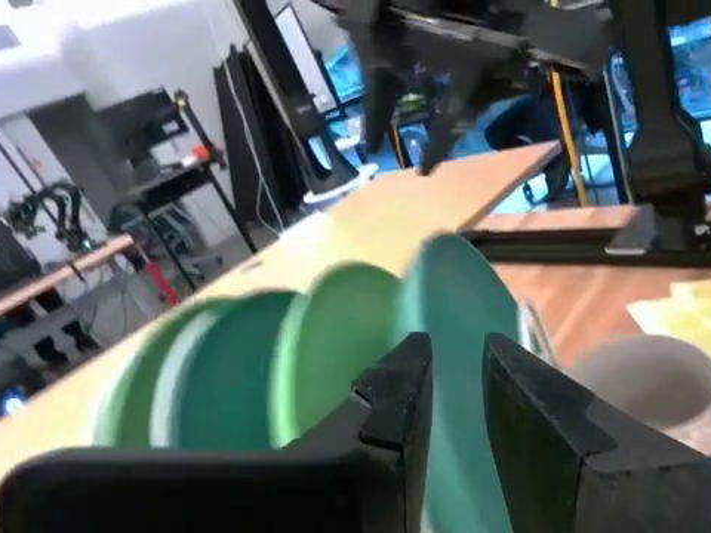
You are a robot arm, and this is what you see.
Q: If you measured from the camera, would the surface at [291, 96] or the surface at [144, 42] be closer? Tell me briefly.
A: It looks like the surface at [291, 96] is nearer.
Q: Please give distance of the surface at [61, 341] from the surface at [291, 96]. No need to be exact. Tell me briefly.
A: Estimated: 238 cm.
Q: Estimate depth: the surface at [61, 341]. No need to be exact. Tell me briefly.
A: Somewhere near 335 cm.
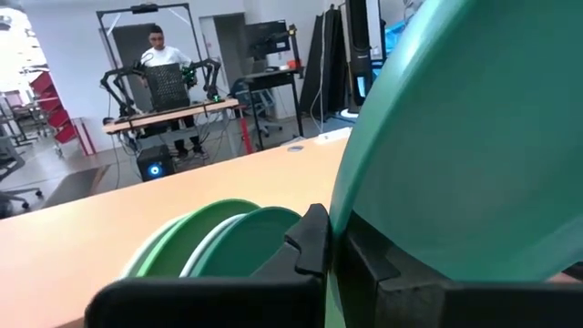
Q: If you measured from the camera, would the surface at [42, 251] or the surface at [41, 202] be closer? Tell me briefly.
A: It looks like the surface at [42, 251] is nearer.
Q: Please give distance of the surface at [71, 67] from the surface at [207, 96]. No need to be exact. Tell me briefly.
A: Estimated: 252 cm.
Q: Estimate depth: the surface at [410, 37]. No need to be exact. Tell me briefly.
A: Somewhere near 7 cm.
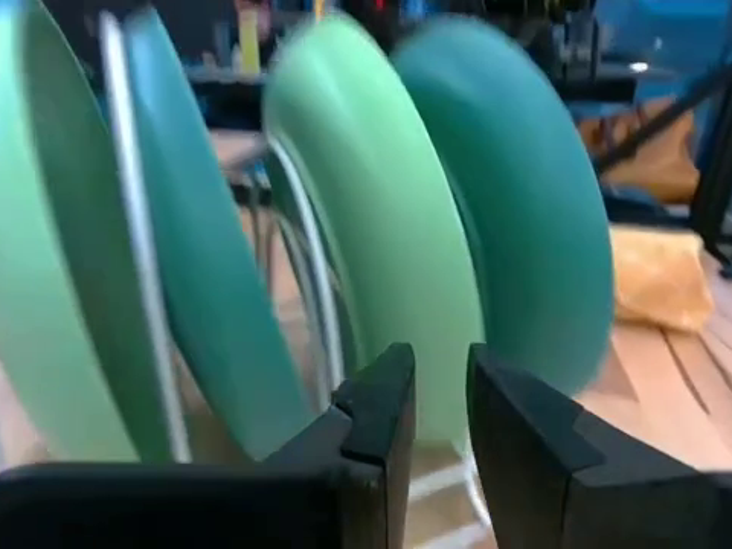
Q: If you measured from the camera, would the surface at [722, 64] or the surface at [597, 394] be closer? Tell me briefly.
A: It looks like the surface at [597, 394] is nearer.
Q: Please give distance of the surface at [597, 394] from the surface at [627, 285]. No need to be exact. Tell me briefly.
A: Estimated: 14 cm.
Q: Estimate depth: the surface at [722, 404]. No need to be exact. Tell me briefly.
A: Somewhere near 34 cm.
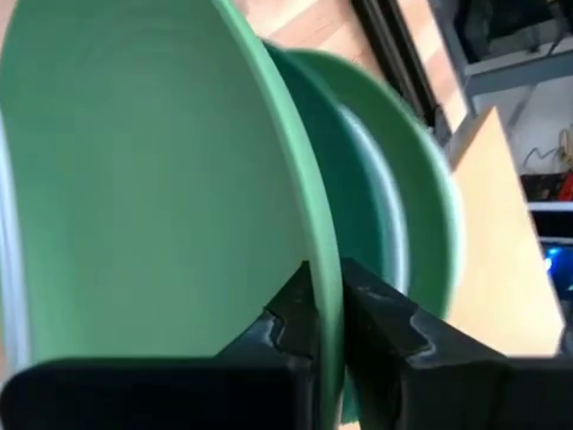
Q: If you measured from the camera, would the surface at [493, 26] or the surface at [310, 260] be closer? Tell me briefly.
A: It looks like the surface at [310, 260] is nearer.
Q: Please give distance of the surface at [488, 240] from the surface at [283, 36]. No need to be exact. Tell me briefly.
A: Estimated: 62 cm.
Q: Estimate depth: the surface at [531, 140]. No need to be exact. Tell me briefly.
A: Somewhere near 256 cm.
